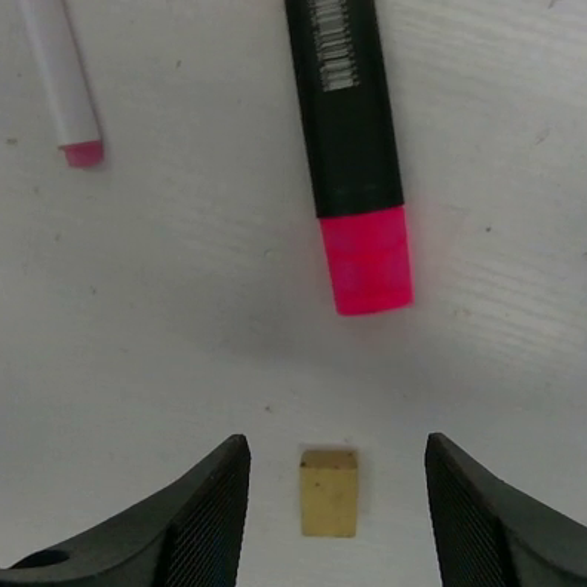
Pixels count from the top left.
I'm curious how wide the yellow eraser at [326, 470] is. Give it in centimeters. ~2.1 centimeters
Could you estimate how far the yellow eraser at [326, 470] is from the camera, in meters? ~0.218 meters
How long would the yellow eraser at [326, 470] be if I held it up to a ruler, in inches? ~1.3 inches
